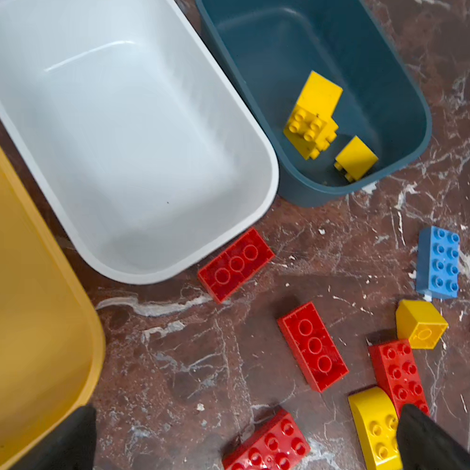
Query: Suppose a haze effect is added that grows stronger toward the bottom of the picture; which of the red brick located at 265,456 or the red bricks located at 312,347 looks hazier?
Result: The red brick.
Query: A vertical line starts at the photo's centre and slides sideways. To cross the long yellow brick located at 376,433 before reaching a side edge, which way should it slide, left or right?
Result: Right.
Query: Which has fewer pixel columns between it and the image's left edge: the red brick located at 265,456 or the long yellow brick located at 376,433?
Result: The red brick.
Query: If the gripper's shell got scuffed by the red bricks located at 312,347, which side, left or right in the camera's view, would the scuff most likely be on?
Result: Right.
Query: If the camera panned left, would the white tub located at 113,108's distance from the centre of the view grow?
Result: No.
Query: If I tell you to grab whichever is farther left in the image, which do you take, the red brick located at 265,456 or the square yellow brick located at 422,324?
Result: The red brick.
